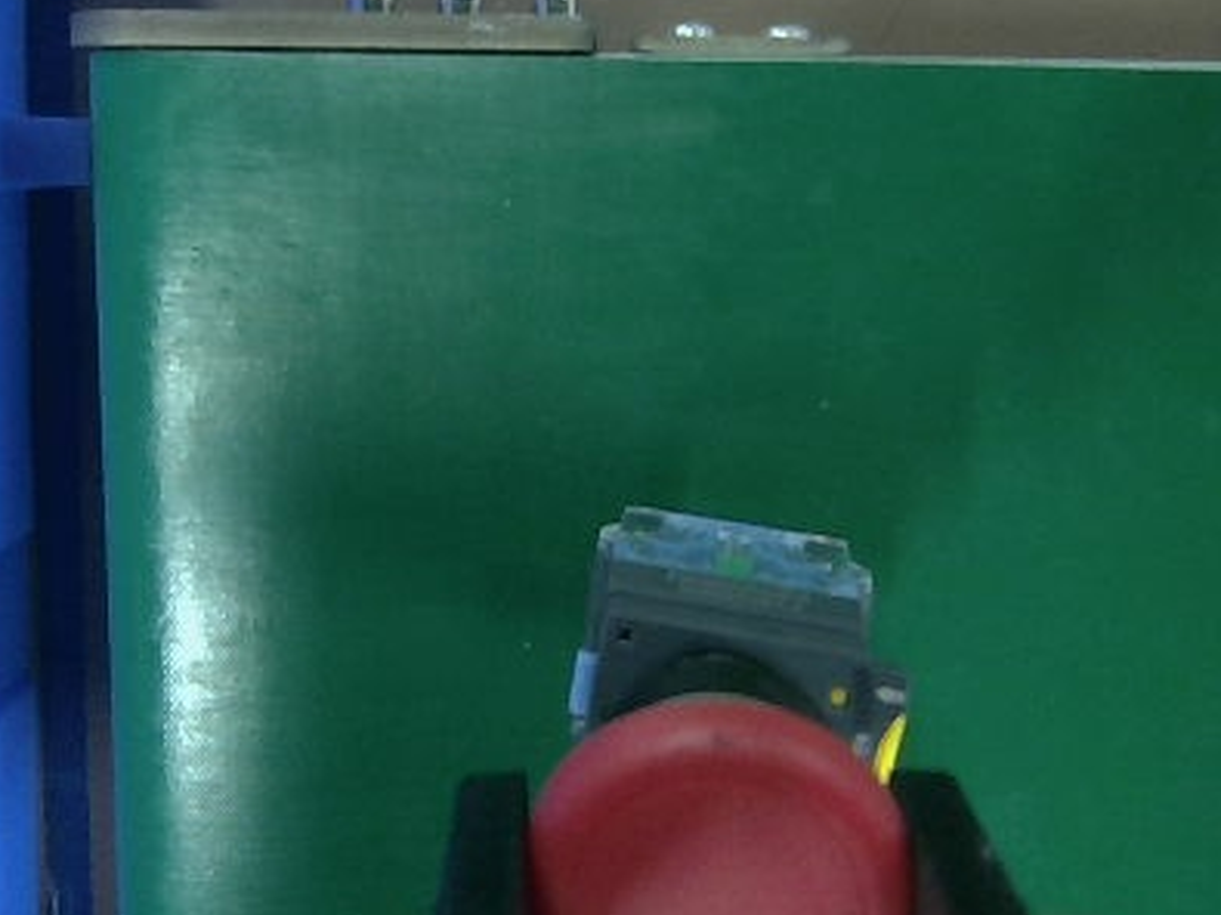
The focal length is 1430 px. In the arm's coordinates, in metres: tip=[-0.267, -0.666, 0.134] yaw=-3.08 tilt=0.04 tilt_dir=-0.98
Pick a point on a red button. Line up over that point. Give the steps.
Red button: pixel (718, 848)
Where the gripper would land: (704, 865)
Offset right in the image ≈ 0.001 m
Offset up in the image ≈ 0.010 m
Image right, in the arm's axes = (cos(yaw), sin(yaw)) = (cos(-3.08), sin(-3.08)) = (-0.998, -0.062)
Image up, in the arm's axes = (-sin(yaw), cos(yaw)) = (0.062, -0.998)
Move = offset right × image right + offset up × image up = 0.001 × (-0.998, -0.062) + 0.010 × (0.062, -0.998) = (0.000, -0.010) m
Goal = tip + move = (-0.267, -0.666) + (0.000, -0.010) = (-0.267, -0.676) m
Length of the move = √(0.000² + (-0.010)²) = 0.010 m
Lined up already (within 0.02 m)? 0.010 < 0.02, so yes
